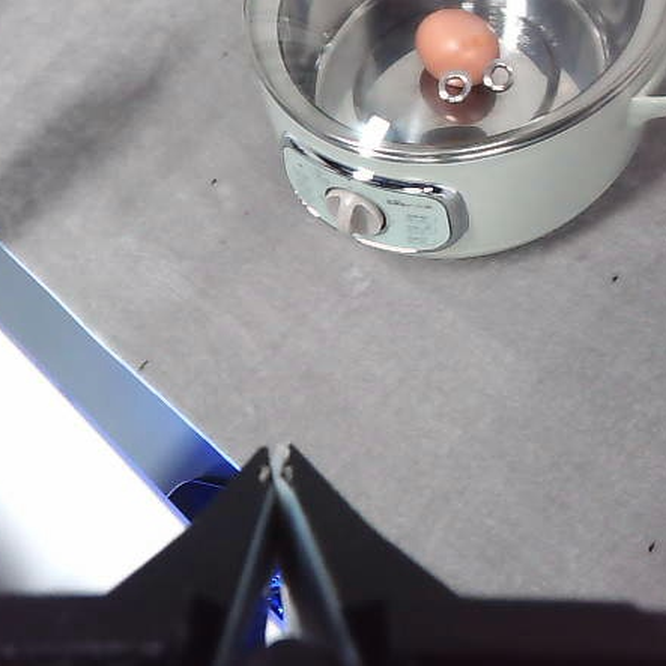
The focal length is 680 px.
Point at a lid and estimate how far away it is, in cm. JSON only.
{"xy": [334, 35], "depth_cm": 48.7}
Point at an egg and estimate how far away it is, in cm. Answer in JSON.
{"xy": [454, 38], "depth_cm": 41.9}
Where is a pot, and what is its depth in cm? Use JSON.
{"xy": [414, 173], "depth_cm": 36.1}
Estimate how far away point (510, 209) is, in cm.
38.8
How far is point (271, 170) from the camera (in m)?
0.53
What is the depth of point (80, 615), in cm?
5.6
